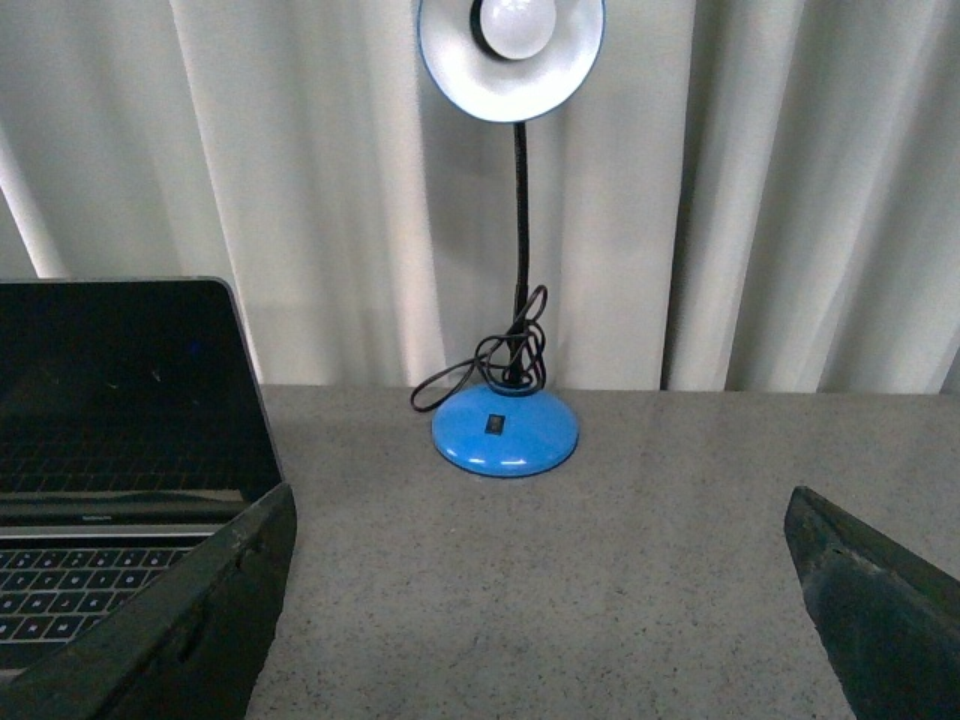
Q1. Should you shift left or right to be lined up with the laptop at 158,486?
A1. left

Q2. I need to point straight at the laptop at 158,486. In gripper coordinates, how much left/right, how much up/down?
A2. left: 253 mm, down: 233 mm

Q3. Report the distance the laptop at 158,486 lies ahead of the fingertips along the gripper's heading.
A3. 266 mm

